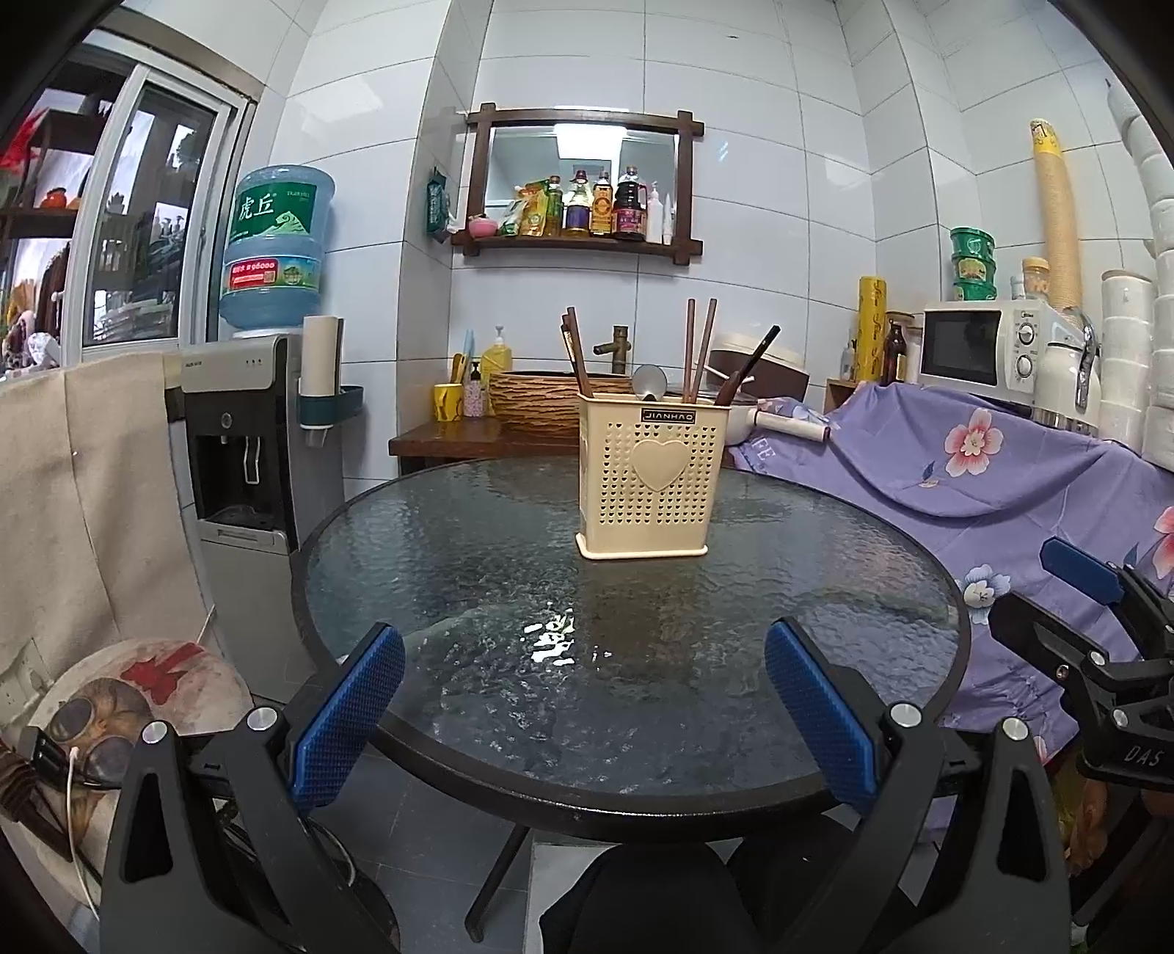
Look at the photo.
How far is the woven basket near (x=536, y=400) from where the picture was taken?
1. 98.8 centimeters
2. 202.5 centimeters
1. 98.8 centimeters
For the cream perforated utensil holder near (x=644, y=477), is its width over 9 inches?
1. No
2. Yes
1. No
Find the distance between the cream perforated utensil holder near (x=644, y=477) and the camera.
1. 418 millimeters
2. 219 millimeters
1. 418 millimeters
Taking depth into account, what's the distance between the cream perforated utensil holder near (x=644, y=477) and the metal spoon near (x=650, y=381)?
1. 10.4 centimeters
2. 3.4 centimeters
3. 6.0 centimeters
1. 10.4 centimeters
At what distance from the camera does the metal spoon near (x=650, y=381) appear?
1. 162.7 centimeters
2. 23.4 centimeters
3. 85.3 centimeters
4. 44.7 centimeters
4. 44.7 centimeters
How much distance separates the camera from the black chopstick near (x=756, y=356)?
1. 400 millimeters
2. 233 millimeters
1. 400 millimeters
